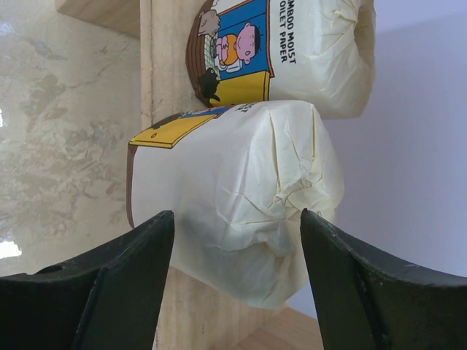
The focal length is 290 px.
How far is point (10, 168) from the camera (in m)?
0.32
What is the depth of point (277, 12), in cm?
16.9
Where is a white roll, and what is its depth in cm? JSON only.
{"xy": [237, 170], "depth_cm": 12.9}
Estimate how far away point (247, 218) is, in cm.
13.0
